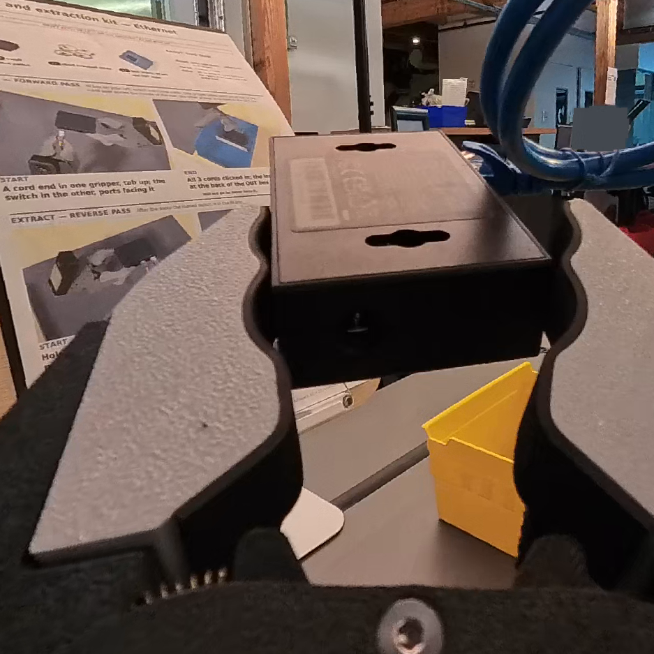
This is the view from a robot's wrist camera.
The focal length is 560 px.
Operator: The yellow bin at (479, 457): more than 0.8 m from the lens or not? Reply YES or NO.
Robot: NO
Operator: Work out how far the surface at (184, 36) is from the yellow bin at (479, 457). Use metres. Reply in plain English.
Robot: A string stretched from the surface at (184, 36) to the yellow bin at (479, 457) would measure 0.523 m.
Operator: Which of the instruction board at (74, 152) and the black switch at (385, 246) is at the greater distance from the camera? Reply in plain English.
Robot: Between the instruction board at (74, 152) and the black switch at (385, 246), the one lying at greater depth is the instruction board.
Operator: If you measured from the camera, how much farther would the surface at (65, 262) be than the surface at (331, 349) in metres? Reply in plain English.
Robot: Relative to the surface at (331, 349), the surface at (65, 262) is further back by 0.325 m.
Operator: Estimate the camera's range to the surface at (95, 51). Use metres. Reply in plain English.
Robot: In camera coordinates, the surface at (95, 51) has a depth of 0.513 m.
